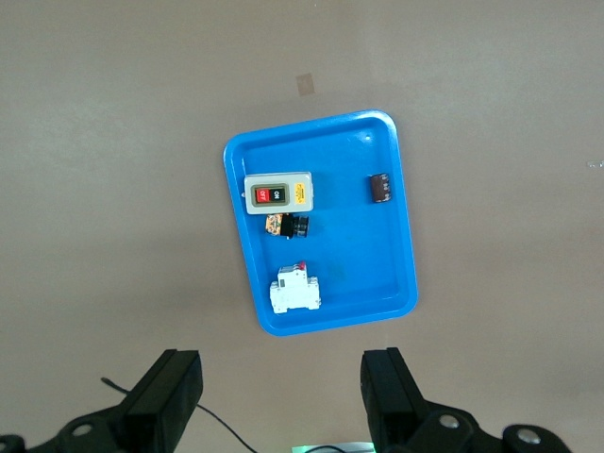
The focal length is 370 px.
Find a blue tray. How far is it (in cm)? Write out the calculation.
Position in the image: (357, 249)
Edge pixels: (305, 122), (342, 325)
Apparent size = sqrt((342 - 305)^2 + (325 - 122)^2) = 206 px
Actual size: about 32.9 cm
Depth = focal length * actual size / apparent size = 370 * 32.9 / 206 = 59.1 cm
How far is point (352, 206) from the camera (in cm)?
59.3
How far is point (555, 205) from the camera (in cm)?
58.9
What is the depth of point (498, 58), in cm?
54.6
